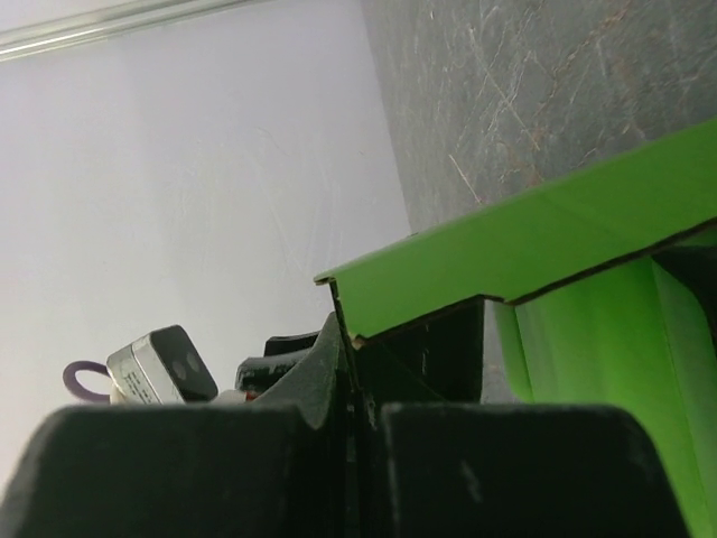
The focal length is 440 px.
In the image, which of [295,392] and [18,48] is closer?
[295,392]

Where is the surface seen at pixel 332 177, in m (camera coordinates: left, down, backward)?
(0.039, -0.148, -0.706)

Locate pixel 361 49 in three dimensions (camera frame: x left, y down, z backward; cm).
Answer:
(-0.8, -34.7, -68.8)

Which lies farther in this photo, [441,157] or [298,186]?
[298,186]

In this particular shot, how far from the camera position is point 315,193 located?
70.9cm

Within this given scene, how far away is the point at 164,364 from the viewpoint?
19.4 cm

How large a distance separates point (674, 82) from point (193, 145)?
0.723 m

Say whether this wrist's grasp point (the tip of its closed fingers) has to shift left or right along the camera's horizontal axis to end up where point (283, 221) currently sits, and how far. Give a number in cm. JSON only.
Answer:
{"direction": "left", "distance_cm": 11.6}

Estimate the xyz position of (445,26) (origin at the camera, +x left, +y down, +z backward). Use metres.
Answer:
(-0.050, -0.136, -0.242)

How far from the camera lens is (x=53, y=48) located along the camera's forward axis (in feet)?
2.293

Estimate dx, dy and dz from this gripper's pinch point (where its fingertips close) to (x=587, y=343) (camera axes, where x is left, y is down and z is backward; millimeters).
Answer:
(-82, 7, -2)

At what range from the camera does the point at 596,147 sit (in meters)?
0.123

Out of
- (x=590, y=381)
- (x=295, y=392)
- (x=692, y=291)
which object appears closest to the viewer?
(x=295, y=392)

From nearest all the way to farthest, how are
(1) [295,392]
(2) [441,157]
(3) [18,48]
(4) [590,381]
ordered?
(1) [295,392]
(4) [590,381]
(2) [441,157]
(3) [18,48]

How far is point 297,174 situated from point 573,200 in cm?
64.0

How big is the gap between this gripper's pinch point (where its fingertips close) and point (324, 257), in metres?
0.571

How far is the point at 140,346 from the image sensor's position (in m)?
0.195

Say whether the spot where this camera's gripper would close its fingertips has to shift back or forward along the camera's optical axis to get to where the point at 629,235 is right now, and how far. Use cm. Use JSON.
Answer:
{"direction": "back", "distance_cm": 6.1}

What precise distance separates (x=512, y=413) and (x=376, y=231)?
2.230 feet

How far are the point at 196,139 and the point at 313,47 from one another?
23.8 centimetres

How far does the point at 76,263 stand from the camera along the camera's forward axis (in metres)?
0.733

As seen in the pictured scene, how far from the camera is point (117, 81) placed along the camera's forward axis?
70.5 cm

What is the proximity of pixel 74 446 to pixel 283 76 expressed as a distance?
0.744 m

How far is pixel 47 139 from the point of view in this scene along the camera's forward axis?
71.7cm

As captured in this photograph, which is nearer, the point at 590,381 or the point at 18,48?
the point at 590,381

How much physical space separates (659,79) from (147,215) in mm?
754

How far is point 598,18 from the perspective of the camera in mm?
110
